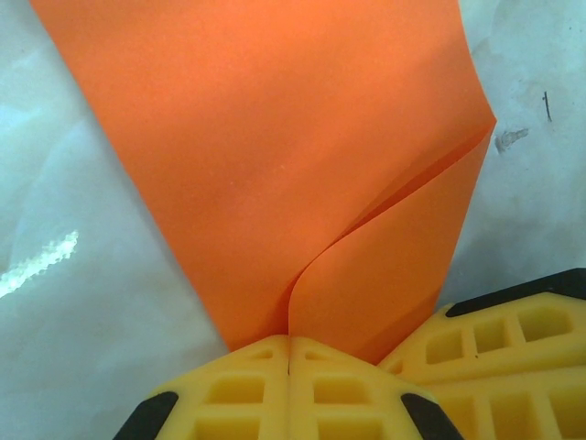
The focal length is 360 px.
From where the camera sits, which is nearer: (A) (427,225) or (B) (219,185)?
(B) (219,185)

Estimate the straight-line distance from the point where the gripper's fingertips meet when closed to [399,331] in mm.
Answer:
35

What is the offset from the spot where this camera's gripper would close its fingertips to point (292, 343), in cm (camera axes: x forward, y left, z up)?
(-0.9, 0.0, 0.6)

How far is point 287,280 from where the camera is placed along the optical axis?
0.092 m

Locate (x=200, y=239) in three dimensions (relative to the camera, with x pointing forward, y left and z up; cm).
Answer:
(8.3, 2.0, -0.4)

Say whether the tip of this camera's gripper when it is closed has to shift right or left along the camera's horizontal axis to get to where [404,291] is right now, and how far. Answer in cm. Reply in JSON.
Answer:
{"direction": "right", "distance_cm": 3.4}

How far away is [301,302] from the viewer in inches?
3.71

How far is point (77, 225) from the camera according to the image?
7.4 cm

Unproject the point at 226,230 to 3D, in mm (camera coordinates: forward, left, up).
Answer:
(85, 14, -2)

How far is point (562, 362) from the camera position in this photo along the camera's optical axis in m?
0.069

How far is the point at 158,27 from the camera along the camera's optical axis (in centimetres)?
7.3

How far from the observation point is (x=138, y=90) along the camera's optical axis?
74 millimetres

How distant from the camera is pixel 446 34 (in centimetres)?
9.8

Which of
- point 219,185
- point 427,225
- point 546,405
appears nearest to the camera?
point 546,405

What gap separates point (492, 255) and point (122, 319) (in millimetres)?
112

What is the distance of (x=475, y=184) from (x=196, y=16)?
0.299ft

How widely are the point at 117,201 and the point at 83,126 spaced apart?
0.016 m

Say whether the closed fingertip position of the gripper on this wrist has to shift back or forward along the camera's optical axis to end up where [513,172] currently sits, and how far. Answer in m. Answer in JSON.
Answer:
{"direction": "forward", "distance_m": 0.023}

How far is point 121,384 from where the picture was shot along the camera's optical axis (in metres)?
0.081

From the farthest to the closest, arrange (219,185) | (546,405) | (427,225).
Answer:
1. (427,225)
2. (219,185)
3. (546,405)

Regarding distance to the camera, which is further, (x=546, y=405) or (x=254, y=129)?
(x=254, y=129)

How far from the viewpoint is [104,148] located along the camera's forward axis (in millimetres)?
74

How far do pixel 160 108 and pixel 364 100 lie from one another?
0.165 ft

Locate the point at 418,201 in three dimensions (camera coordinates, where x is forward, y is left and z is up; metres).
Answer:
(0.103, -0.038, 0.006)

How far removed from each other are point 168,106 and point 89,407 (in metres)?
0.069

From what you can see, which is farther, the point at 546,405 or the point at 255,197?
the point at 255,197
